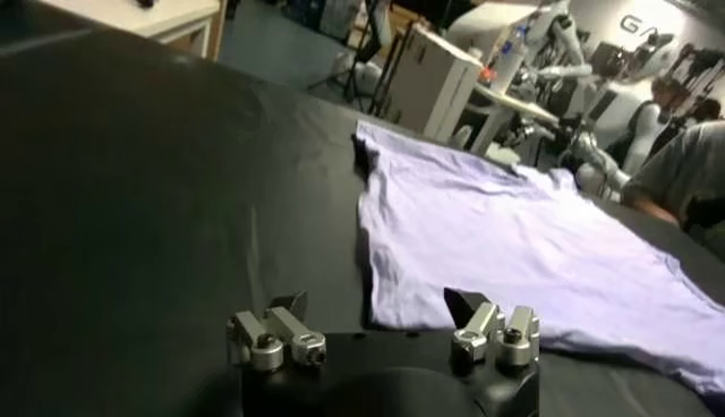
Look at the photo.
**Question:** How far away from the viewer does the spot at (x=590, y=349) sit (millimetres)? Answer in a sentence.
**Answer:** The spot at (x=590, y=349) is at a depth of 332 mm.

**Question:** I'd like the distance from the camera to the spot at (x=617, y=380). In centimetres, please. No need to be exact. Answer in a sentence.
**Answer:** Relative to the camera, the spot at (x=617, y=380) sits at a depth of 32 cm.

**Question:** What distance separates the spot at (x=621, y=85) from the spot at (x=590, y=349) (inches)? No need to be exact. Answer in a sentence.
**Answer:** The distance separating the spot at (x=621, y=85) and the spot at (x=590, y=349) is roughly 81 in.

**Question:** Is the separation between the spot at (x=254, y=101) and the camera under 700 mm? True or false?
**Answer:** true

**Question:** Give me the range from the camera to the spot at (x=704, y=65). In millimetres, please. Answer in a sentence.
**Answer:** The spot at (x=704, y=65) is at a depth of 2104 mm.

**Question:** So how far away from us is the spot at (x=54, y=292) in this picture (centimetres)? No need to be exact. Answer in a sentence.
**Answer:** The camera is separated from the spot at (x=54, y=292) by 21 cm.

